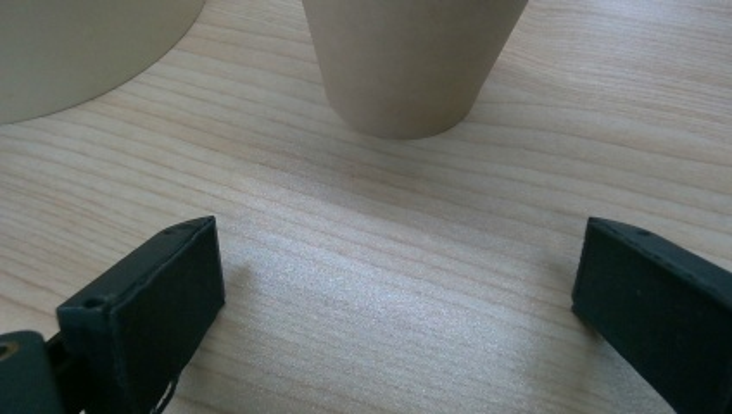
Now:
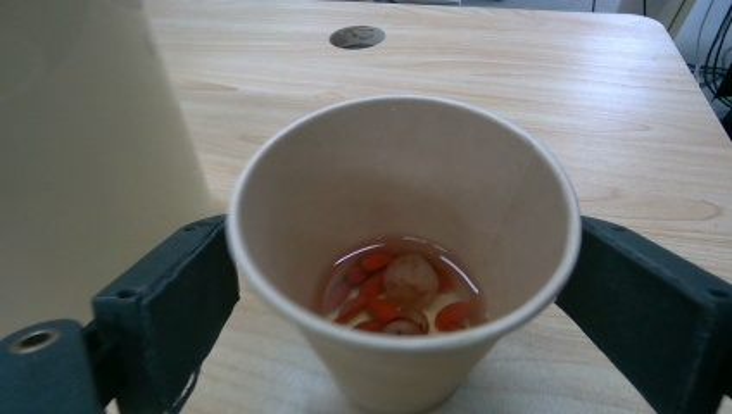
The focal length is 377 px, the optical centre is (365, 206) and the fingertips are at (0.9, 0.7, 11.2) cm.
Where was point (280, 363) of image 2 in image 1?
[275, 91]
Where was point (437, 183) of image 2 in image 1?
out of view
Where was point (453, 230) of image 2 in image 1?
out of view
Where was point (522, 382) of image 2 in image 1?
[529, 121]
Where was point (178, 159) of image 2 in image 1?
out of view
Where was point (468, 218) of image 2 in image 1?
out of view
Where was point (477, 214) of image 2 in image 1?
out of view
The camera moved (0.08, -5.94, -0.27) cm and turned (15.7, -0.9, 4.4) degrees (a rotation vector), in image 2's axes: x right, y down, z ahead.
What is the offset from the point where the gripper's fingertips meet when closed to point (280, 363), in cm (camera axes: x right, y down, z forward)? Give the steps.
Match in image 1: (275, 91)
Lens distortion: small
Corrected for the turn = (275, 91) rotated by (-15.7, 0.9, -4.4) degrees = (281, 204)
Disparity in y = 204 - 363 = -159 px
Pixels from centre = 204 - 206 = -2 px
Depth = (focal length * move down - pixels from centre * move ahead) / disparity = (377 * (-5.94) - (-2) * (-0.27)) / (-159) = (-2239.38 - 0.54) / (-159) = -2239.92 / (-159) = 14.1 cm
Right of the camera = (x - centre x) * depth / focal length = (280 - 365) * 14.1 / 377 = -3.2 cm
Down from the camera = (y - centre y) * depth / focal length = (363 - 206) * 14.1 / 377 = 5.9 cm
From the fingertips = (right, down, depth) - fingertips = (-3.2, 5.9, 14.1) - (0.9, 0.7, 11.2) = (-4.1, 5.2, 2.9) cm
Between the fingers? no
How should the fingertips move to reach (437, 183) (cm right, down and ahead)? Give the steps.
Match in image 1: out of view, so can't triangulate
Depth ≈ 11.7 cm
Right of the camera = (x - centre x) * depth / focal length = (437 - 365) * 11.7 / 377 = 2.2 cm
Down from the camera = (y - centre y) * depth / focal length = (183 - 206) * 11.7 / 377 = -0.7 cm
From the fingertips = (right, down, depth) - fingertips = (2.2, -0.7, 11.7) - (0.9, 0.7, 11.2) = (1.3, -1.4, 0.5) cm
Between the fingers? maybe
